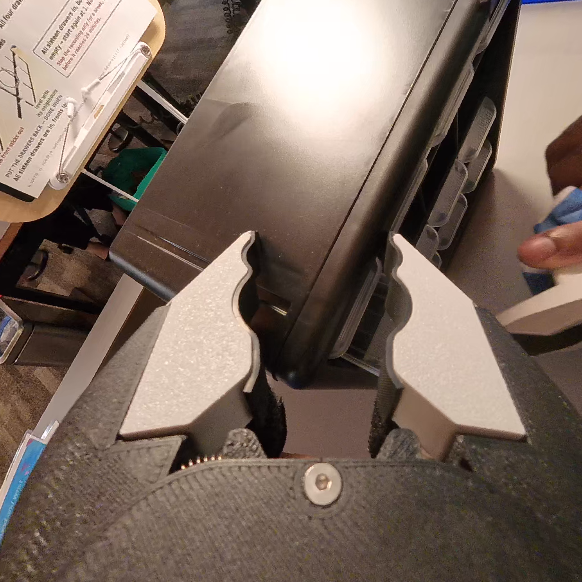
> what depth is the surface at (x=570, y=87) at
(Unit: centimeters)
That's 29.4 centimeters.
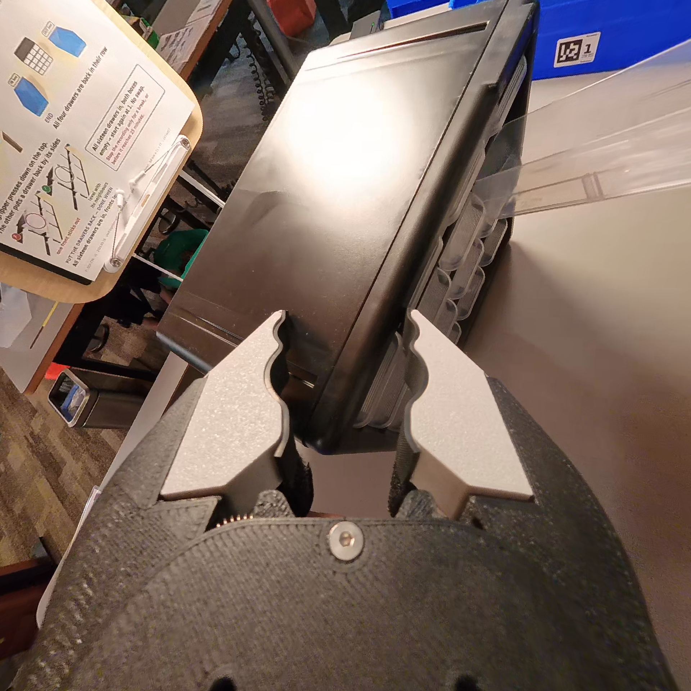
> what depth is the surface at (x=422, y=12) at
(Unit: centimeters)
That's 51.9 centimeters.
